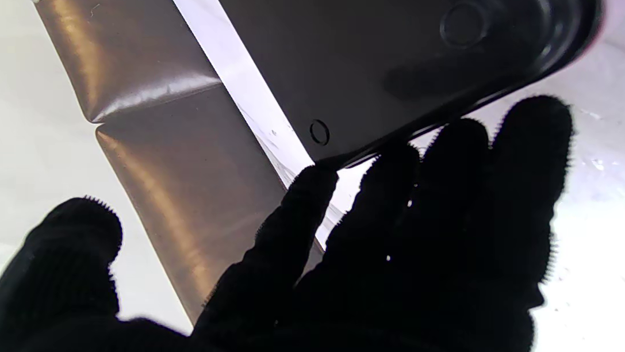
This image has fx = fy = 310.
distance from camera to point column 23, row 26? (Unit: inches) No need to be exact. 14 inches
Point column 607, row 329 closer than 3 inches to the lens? no
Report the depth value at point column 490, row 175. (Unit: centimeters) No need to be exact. 7 centimeters
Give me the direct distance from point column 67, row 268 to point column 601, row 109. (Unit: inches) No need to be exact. 8 inches
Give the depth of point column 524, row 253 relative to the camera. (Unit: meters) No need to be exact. 0.06 meters
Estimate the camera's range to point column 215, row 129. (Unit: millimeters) 430 millimeters
